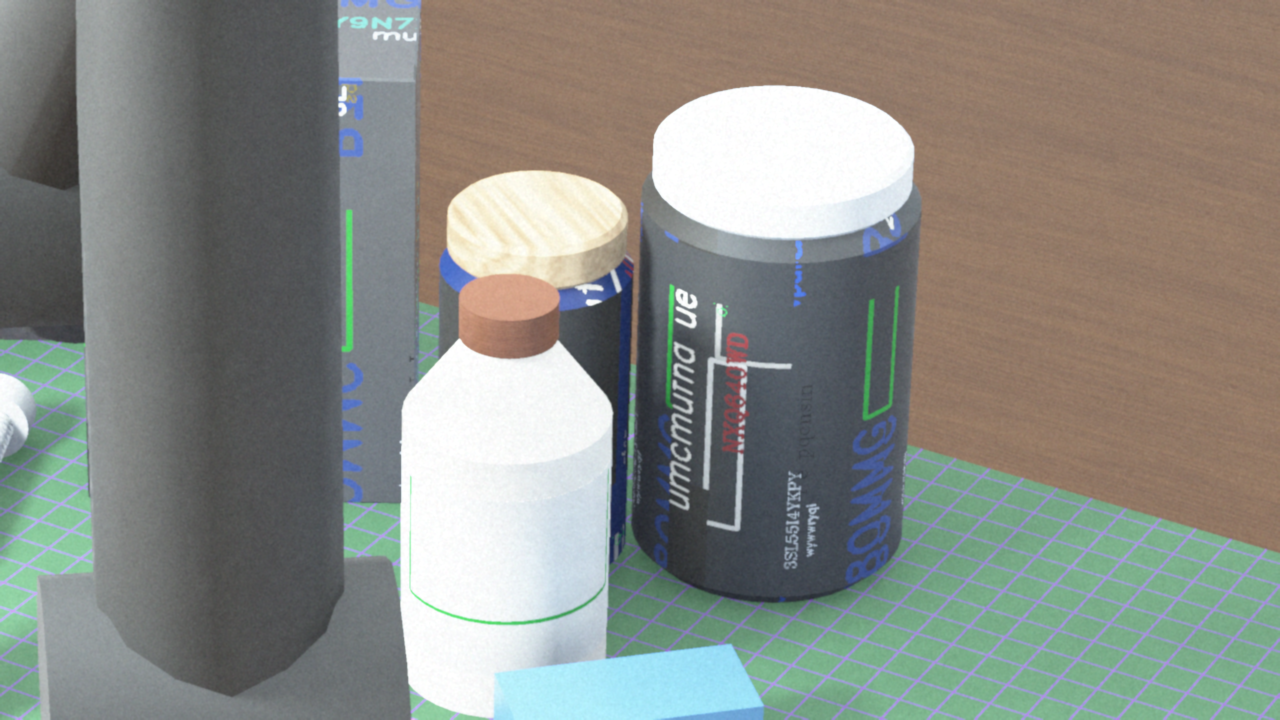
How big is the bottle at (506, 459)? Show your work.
True size ≈ 12.1 cm
Endpoints: (505, 670), (508, 273)
Size in the image = √((508 - 505)² + (670 - 273)²) = 397 px
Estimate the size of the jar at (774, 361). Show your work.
True size ≈ 16.3 cm
Endpoints: (765, 602), (786, 87)
Size in the image = √((786 - 765)² + (602 - 87)²) = 515 px
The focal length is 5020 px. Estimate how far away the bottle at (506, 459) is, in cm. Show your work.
Depth = focal length · true size / size in the image = 5020 · 12.1 / 397 = 153.0 cm
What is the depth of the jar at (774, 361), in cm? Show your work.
Depth = focal length · true size / size in the image = 5020 · 16.3 / 515 = 158.9 cm
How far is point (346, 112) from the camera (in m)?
1.576
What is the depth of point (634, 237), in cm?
337.3
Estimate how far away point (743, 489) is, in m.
1.572
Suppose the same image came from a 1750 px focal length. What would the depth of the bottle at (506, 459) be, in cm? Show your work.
Depth = focal length · true size / size in the image = 1750 · 12.1 / 397 = 53.3 cm
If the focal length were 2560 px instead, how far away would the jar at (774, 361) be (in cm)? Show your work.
Depth = focal length · true size / size in the image = 2560 · 16.3 / 515 = 81.0 cm
